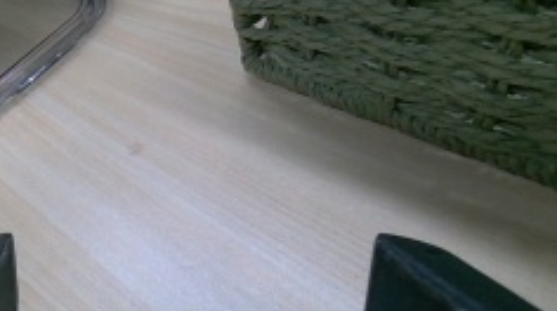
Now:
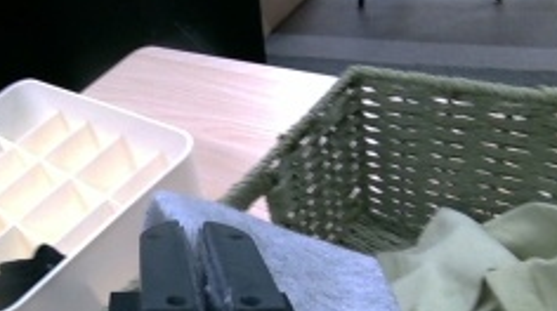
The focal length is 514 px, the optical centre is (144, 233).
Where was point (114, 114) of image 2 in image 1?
out of view
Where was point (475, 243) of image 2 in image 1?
out of view
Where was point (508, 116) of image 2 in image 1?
out of view
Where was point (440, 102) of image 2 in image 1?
out of view
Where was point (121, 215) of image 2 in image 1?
out of view
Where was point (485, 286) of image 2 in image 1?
out of view
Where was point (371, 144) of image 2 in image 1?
out of view
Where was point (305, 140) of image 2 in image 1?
out of view
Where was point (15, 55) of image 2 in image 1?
out of view
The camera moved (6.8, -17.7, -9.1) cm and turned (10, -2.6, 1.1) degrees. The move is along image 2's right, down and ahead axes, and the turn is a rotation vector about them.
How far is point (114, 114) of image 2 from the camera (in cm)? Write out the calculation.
Match in image 1: out of view, so can't triangulate
Depth by eye ≈ 45.4 cm
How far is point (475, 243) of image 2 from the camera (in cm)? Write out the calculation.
Match in image 1: out of view, so can't triangulate
Depth by eye ≈ 26.5 cm
